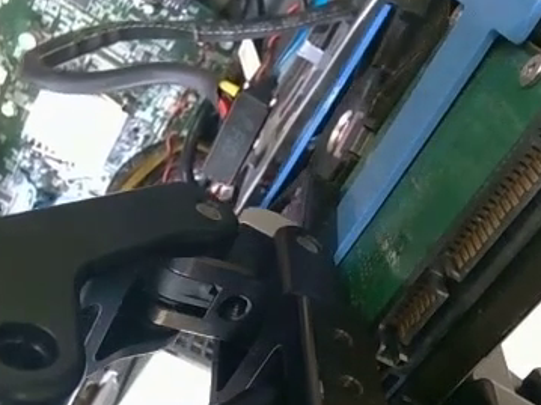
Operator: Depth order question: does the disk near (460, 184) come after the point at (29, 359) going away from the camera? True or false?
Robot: true
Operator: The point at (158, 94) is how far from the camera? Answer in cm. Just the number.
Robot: 33.5
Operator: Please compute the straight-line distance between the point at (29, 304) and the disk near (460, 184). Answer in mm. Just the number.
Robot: 73
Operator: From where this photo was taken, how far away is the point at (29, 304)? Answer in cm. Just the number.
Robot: 7.6
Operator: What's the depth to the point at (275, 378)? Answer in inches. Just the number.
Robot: 3.5
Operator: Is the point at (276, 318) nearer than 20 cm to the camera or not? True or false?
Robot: true
